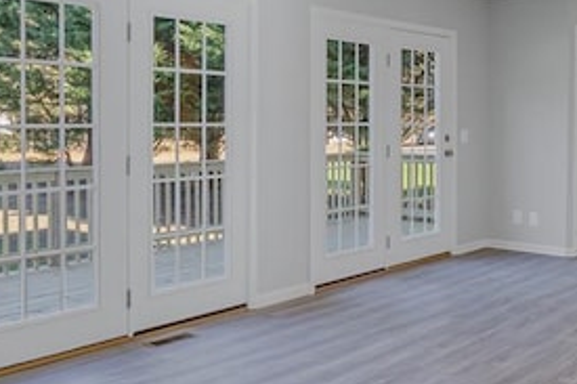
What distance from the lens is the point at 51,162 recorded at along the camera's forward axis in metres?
4.09

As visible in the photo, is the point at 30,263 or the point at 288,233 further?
the point at 288,233

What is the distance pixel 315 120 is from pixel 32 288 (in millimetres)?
2186

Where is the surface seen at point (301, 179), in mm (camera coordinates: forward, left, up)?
(5286, -106, 95)

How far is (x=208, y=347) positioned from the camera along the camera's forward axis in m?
4.25

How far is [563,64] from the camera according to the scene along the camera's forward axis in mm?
6333

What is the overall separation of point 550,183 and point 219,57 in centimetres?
344

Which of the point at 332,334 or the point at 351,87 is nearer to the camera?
the point at 332,334

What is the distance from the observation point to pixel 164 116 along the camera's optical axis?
453 cm

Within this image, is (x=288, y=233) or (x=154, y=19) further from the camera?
(x=288, y=233)

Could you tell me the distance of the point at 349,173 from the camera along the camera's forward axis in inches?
224

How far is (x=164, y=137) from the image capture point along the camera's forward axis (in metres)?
4.55

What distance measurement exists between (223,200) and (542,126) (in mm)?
3297

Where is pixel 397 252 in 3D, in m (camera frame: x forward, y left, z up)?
(6.13, -0.93, -0.51)

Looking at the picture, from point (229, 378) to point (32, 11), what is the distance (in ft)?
6.88

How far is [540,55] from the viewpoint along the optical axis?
6.49 metres

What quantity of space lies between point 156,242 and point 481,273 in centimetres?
266

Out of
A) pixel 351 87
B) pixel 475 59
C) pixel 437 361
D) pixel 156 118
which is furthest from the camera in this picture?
pixel 475 59

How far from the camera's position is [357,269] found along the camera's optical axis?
5.79 m

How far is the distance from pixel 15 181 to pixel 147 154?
75cm

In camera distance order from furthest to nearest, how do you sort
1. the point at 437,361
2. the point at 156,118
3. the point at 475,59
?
the point at 475,59, the point at 156,118, the point at 437,361

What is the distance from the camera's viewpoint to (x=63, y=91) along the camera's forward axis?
4098mm

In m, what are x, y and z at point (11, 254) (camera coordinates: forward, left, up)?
(3.97, 1.34, -0.30)
